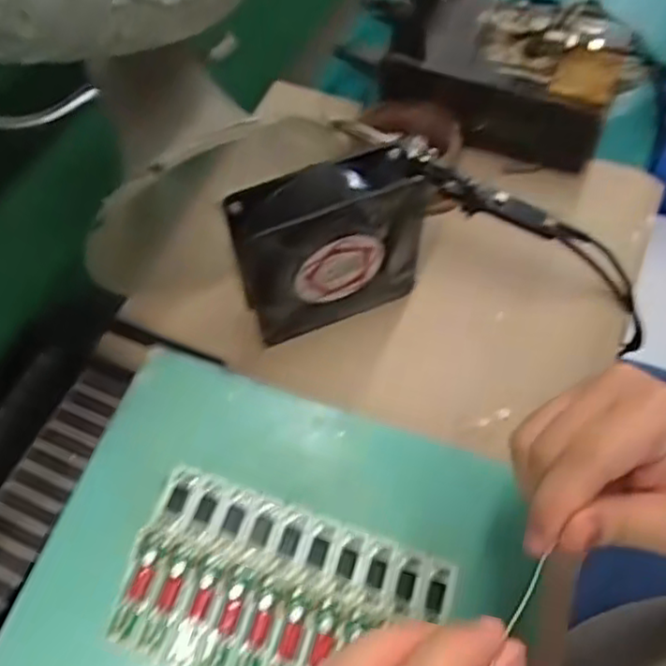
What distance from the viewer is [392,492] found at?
390mm

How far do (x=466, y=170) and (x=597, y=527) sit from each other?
34.8 cm

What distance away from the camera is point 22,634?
1.098 feet

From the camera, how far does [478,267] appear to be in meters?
0.499

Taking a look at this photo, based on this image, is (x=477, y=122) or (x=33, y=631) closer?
(x=33, y=631)

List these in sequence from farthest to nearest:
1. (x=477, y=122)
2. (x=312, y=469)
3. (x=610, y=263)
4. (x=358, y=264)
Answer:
(x=477, y=122) → (x=610, y=263) → (x=358, y=264) → (x=312, y=469)

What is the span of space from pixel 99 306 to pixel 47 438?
97 millimetres

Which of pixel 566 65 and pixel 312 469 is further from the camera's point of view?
pixel 566 65

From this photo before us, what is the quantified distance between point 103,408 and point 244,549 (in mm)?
155

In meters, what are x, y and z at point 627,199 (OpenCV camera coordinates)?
(0.238, -0.108, 0.544)

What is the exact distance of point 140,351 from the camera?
0.462 metres

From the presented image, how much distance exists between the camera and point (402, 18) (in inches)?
20.78

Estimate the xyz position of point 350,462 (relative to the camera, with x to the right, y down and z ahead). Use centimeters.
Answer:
(1.0, 7.6, 39.5)

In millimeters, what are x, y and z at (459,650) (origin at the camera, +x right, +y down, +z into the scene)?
(41, 104, 222)

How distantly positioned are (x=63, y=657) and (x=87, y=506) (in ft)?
0.250

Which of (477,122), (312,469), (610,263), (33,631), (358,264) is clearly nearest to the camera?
(33,631)

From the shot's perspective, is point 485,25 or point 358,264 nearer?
point 358,264

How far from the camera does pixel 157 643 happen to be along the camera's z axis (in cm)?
34.3

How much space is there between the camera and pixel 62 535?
1.197 ft

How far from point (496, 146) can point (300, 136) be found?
21.2 centimetres

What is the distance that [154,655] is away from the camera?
1.116ft

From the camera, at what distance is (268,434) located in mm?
398

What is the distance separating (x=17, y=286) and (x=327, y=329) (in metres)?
0.232
